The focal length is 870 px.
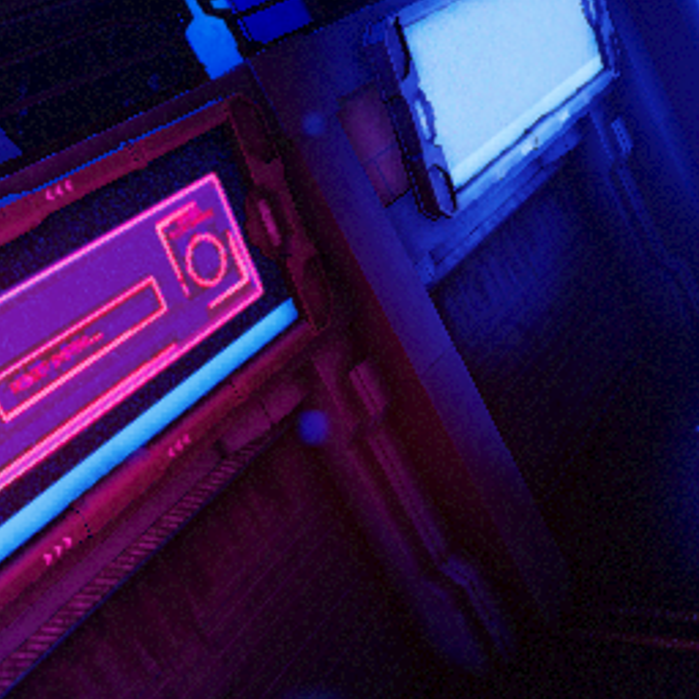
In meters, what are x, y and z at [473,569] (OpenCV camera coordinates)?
(0.92, 1.61, 6.90)

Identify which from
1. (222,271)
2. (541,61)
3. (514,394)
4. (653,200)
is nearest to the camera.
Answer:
(222,271)

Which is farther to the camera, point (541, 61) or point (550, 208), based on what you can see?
point (550, 208)

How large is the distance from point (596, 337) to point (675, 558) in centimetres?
313

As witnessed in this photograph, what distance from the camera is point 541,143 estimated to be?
765 centimetres

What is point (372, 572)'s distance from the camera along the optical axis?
6972 millimetres

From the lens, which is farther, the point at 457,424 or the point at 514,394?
the point at 514,394

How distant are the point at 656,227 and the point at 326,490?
18.6ft

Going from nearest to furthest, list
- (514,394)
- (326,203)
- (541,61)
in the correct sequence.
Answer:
(326,203) < (541,61) < (514,394)

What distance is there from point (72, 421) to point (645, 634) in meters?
4.48

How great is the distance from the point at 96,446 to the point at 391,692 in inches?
143

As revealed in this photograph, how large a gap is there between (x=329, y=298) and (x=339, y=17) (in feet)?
7.96

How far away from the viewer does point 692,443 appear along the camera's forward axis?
8383 millimetres

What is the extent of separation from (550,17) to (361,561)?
515cm

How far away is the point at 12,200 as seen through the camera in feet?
12.9

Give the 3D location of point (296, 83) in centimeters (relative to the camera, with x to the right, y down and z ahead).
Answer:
(-37, -184, 579)

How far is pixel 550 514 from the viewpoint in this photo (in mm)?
8476

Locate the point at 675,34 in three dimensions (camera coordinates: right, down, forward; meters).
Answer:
(4.19, -4.11, 11.05)

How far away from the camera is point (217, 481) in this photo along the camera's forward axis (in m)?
5.93

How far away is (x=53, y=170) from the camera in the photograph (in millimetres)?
4519

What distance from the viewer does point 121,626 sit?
17.9 feet

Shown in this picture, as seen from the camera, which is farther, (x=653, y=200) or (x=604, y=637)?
(x=653, y=200)

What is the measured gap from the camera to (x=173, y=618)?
572 centimetres
